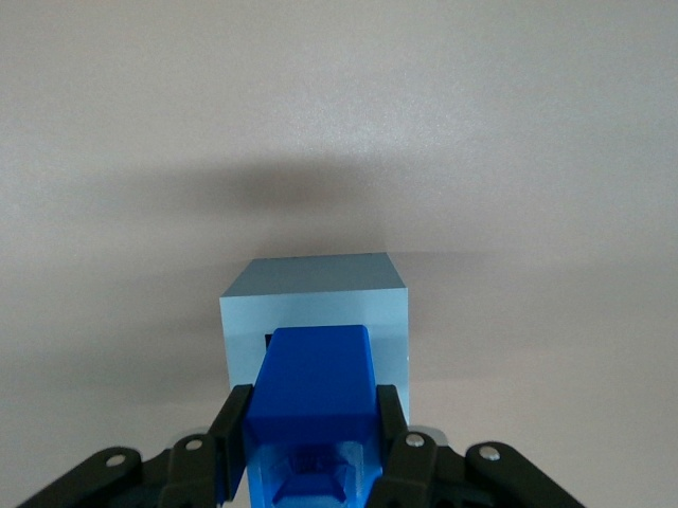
The spot at pixel (164, 381) lies at roughly 29.1 cm from the camera.
Measured point to point, the spot at pixel (616, 304) and the spot at pixel (194, 416) are 31.4 cm apart.
For the spot at pixel (194, 416) versus the spot at pixel (177, 112), the deeper object is the spot at pixel (194, 416).
The scene depth at the spot at pixel (616, 304) is 28.6 cm.
The image puts the spot at pixel (338, 319) at a depth of 19.9 cm.
In this image, the depth of the spot at pixel (466, 211) is roughly 27.0 cm.
Along the camera's viewing axis, the spot at pixel (448, 485) is 9.5 cm out.
